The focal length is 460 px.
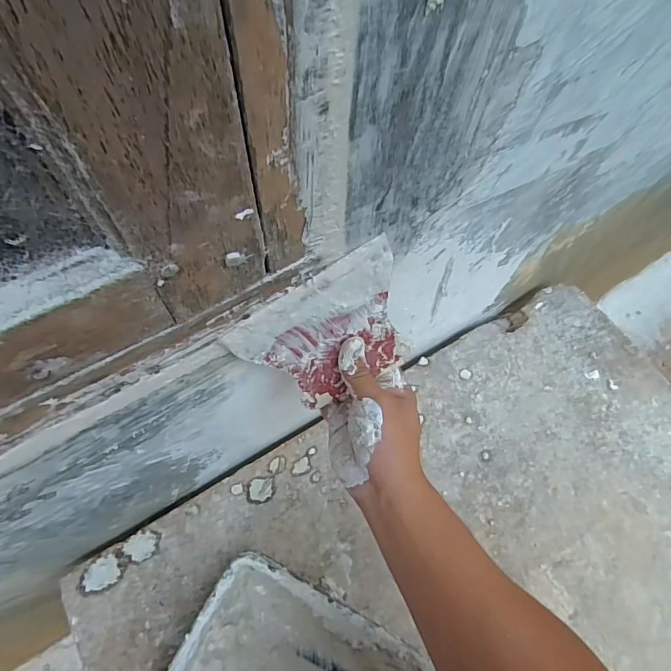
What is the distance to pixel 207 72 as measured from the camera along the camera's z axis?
147 millimetres

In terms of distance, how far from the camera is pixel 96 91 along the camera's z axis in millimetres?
134

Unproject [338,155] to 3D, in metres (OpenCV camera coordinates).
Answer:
(0.001, -0.085, 0.214)

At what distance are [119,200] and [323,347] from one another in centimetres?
18.6

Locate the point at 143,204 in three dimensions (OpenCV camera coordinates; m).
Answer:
(-0.074, -0.050, 0.176)

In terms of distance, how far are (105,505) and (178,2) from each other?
38.7 cm

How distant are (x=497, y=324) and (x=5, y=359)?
1.708 ft

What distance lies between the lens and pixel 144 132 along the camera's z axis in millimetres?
152

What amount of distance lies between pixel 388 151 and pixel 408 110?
0.074 feet

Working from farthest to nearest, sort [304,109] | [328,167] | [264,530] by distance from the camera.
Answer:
[264,530]
[328,167]
[304,109]

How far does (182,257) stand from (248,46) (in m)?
0.096

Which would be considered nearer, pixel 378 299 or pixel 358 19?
pixel 358 19

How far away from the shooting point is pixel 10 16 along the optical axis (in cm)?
11.0

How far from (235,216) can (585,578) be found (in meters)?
0.506

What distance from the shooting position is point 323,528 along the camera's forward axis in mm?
473

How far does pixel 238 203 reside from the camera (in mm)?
203

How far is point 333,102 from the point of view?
0.188 metres

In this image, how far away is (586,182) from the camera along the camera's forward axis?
0.416m

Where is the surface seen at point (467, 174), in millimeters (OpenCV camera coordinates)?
(83, -101, 287)

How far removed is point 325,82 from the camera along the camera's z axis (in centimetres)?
17.8

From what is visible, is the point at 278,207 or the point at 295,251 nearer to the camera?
the point at 278,207

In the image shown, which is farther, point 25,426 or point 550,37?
point 25,426

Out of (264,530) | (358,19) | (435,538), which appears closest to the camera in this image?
(358,19)
